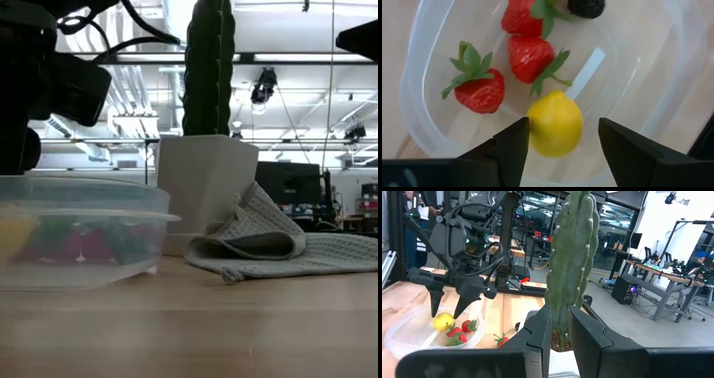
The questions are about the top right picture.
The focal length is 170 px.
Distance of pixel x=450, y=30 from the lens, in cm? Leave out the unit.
12.7
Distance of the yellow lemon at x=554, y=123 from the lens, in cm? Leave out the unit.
10.7
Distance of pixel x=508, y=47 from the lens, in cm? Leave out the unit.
12.4
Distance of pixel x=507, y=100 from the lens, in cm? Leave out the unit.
15.1
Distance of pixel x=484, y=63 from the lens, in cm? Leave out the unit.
11.4
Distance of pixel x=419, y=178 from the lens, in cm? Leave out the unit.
3.5
